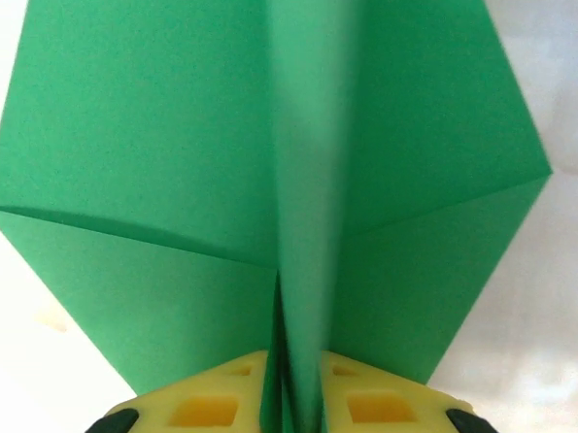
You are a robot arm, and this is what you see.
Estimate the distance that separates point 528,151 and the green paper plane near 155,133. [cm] 8.3 cm
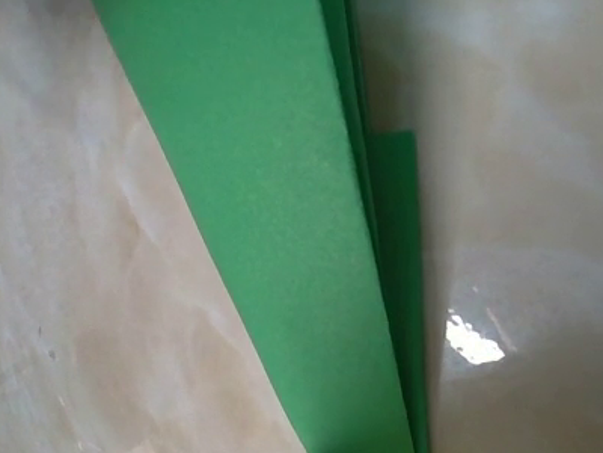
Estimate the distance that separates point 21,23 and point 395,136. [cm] 12.3 cm
